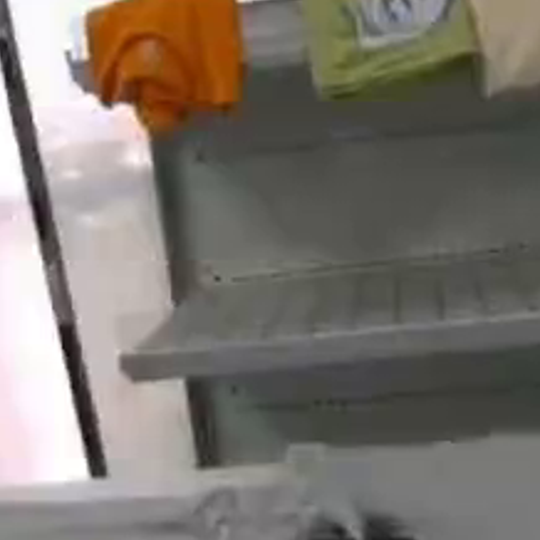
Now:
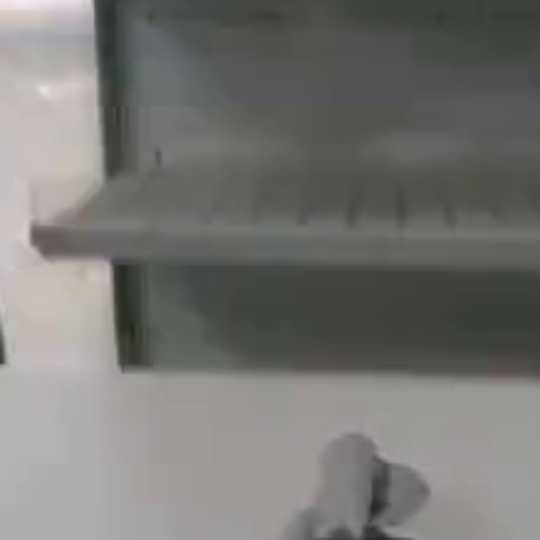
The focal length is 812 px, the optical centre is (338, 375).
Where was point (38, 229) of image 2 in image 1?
[125, 357]
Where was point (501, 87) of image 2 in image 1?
[517, 181]
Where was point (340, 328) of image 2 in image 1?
[398, 413]
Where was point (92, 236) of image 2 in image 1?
[169, 358]
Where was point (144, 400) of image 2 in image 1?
[256, 479]
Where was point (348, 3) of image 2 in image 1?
[371, 127]
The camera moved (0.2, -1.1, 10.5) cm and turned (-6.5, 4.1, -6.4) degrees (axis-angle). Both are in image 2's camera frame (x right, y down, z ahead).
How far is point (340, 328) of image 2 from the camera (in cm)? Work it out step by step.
Same point in image 1: (398, 413)
Lens distortion: small
Without the rotation = (398, 413) rotated by (6.5, -4.1, 6.4) degrees = (340, 324)
Shift in y = 324 - 328 = -4 px, too small to triangulate
Depth ~ 129.4 cm
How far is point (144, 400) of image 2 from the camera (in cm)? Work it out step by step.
Same point in image 1: (256, 479)
Lens distortion: small
Without the rotation = (256, 479) rotated by (6.5, -4.1, 6.4) degrees = (192, 374)
Shift in x = 192 - 144 = 48 px
Pixels from centre = 192 - 338 = -146 px
Depth = (focal length * move right - pixels from centre * move ahead) / shift = (812 * 0.2 - (-146) * 10.5) / 48 = (162.4 - (-1533)) / 48 = 1695.4 / 48 = 35.3 cm
